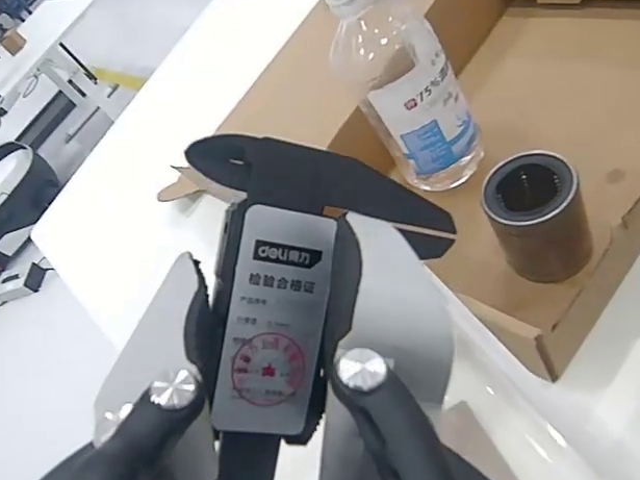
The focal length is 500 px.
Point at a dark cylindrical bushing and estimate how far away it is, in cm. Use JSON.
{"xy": [535, 210], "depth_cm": 26.8}
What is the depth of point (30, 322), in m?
2.163
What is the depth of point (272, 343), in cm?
11.7
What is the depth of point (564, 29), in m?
0.401
